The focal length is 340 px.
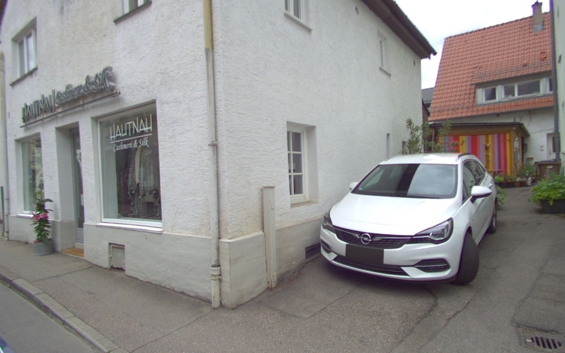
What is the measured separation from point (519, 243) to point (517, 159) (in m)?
8.60

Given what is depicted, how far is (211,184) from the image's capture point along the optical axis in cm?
365

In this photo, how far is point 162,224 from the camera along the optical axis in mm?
7297

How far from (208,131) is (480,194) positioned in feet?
11.7

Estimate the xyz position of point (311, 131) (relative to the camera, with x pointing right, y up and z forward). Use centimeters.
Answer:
(45, 68, 530)

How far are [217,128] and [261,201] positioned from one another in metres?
1.01

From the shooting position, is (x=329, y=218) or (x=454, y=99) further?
(x=454, y=99)

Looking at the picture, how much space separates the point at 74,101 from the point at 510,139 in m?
13.5

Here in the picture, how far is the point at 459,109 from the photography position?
61.2ft

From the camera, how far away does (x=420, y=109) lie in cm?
1071

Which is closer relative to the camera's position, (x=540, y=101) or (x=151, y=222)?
(x=151, y=222)

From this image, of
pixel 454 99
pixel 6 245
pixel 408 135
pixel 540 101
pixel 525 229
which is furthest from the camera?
pixel 454 99

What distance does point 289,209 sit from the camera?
14.8 ft

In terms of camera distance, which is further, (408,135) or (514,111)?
(514,111)

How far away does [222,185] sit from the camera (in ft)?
11.8

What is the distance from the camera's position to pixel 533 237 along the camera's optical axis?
5494 mm

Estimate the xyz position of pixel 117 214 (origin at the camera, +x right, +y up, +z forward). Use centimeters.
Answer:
(-276, -61, 543)

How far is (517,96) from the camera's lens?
17378mm

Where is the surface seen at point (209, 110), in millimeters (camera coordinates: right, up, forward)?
(-789, 688, 3552)

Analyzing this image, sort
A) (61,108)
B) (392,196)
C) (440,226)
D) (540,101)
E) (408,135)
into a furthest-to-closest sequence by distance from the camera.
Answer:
(540,101) > (408,135) > (61,108) > (392,196) > (440,226)

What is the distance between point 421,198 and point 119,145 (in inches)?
166

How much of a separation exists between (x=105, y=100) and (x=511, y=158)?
13.3 m

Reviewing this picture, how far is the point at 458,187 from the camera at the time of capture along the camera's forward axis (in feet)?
14.5
